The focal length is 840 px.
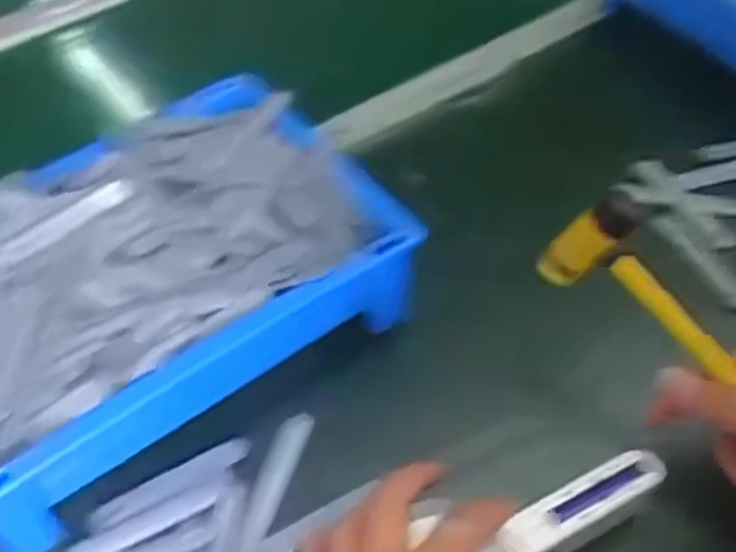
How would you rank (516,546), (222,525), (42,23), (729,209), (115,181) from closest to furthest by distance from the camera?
(516,546) < (222,525) < (115,181) < (729,209) < (42,23)

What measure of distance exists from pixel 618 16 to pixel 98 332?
1.789 feet

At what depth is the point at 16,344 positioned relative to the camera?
459mm

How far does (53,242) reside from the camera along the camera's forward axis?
50.7 centimetres

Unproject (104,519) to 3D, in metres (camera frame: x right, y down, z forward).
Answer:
(-0.155, 0.143, 0.484)

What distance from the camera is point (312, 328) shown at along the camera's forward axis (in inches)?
20.43

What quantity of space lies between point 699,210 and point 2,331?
1.610 feet

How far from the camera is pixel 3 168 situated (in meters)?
1.070

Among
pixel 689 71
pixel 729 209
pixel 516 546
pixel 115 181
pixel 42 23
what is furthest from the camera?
pixel 42 23

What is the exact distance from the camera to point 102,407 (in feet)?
1.454

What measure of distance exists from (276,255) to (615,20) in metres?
0.431

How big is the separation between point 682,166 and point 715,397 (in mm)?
277

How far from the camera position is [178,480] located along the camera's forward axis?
1.638 ft

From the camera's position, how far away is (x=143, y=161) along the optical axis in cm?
55.0

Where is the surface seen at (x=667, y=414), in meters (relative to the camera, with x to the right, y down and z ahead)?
(0.169, 0.078, 0.477)

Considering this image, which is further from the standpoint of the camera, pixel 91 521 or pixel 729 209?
pixel 729 209

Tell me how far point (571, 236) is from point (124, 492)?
30.2 centimetres

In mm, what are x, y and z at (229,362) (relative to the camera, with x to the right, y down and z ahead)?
(-82, 51, 487)

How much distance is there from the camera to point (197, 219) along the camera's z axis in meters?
0.523

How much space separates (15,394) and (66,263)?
9.2cm

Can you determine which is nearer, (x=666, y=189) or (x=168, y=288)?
(x=168, y=288)

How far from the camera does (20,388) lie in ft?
1.447

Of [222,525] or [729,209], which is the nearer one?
[222,525]
